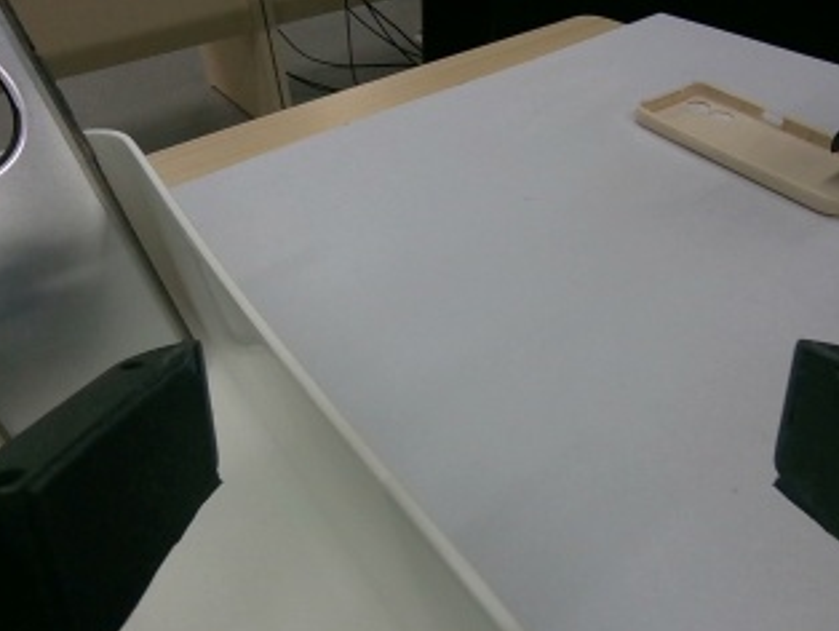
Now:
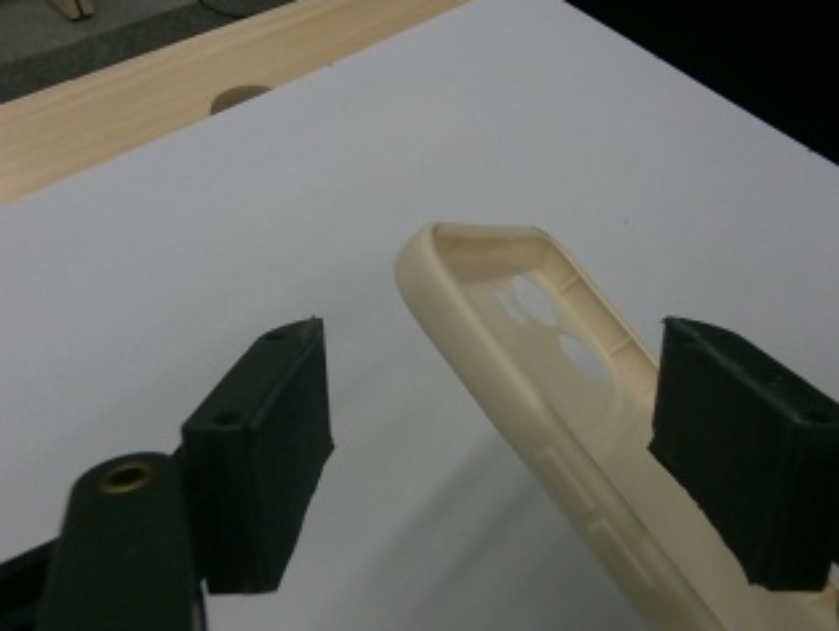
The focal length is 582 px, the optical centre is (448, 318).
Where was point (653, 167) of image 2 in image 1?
[775, 99]
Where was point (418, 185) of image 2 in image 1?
[601, 111]
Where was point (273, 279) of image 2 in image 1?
[516, 150]
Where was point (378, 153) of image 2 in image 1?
[572, 97]
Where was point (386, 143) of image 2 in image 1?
[576, 93]
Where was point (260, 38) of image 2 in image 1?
[478, 59]
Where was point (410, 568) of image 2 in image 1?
[626, 265]
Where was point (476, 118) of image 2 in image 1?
[637, 80]
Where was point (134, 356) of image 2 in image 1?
[441, 178]
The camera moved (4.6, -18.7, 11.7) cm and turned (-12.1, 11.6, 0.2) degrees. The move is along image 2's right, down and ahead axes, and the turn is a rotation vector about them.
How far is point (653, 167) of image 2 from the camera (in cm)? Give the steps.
In image 1: (775, 99)
Lens distortion: small
Corrected for the turn = (775, 99) rotated by (12.1, -11.6, -0.2) degrees = (658, -28)
Parallax in y = -28 - 167 = -195 px
Pixels from centre = -28 - 318 = -346 px
Depth = (focal length * move down - pixels from centre * move ahead) / parallax = (582 * (-18.7) - (-346) * 11.7) / (-195) = (-10883.4 - (-4048.2)) / (-195) = -6835.2 / (-195) = 35.1 cm
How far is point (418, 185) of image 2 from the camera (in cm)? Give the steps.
In image 1: (601, 111)
Lens distortion: small
Corrected for the turn = (601, 111) rotated by (12.1, -11.6, -0.2) degrees = (488, -32)
Parallax in y = -32 - 185 = -217 px
Pixels from centre = -32 - 318 = -350 px
Depth = (focal length * move down - pixels from centre * move ahead) / parallax = (582 * (-18.7) - (-350) * 11.7) / (-217) = (-10883.4 - (-4095)) / (-217) = -6788.4 / (-217) = 31.3 cm
